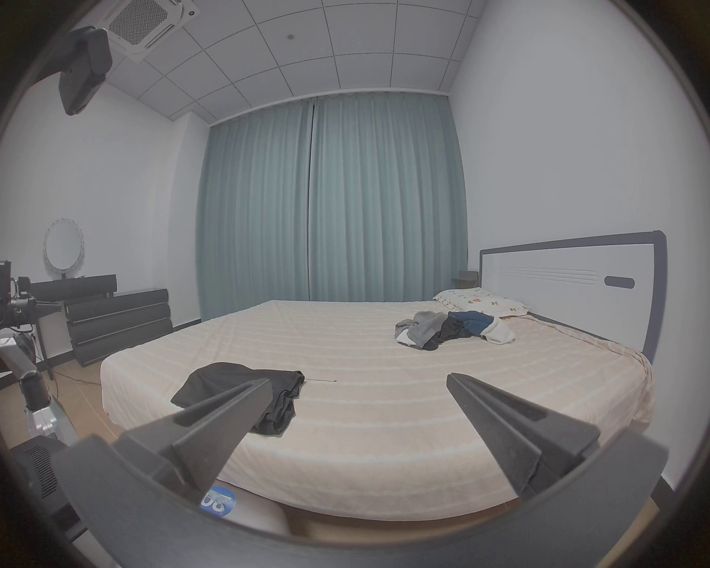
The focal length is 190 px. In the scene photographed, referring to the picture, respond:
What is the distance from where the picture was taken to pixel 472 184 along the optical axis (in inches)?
62.73

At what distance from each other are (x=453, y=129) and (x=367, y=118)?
39.53 inches

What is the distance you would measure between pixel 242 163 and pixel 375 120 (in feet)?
5.530

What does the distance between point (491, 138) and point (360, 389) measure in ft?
6.477

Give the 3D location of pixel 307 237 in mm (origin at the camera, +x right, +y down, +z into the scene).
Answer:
(-492, -494, 1961)

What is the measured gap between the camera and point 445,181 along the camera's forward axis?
1.782m

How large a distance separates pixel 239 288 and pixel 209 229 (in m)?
0.909

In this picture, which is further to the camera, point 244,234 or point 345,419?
point 244,234

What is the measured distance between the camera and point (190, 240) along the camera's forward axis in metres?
1.984

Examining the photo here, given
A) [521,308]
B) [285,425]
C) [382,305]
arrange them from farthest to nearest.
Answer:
[382,305] > [521,308] > [285,425]

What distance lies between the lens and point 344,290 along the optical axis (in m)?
1.991

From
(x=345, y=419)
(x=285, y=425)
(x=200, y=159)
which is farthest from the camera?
(x=200, y=159)

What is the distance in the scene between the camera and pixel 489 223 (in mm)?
1409

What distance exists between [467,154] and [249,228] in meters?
2.531

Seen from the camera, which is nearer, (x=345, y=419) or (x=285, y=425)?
(x=285, y=425)

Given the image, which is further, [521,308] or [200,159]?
[200,159]

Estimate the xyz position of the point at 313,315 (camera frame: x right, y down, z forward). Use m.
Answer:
(-0.268, 0.198, 1.214)

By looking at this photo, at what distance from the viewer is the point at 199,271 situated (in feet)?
6.961

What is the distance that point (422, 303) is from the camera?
1.531 m

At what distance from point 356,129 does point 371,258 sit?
1492 millimetres

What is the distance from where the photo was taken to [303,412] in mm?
366

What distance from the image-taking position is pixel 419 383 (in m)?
0.469

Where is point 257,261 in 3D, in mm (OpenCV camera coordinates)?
(-1103, -265, 2034)
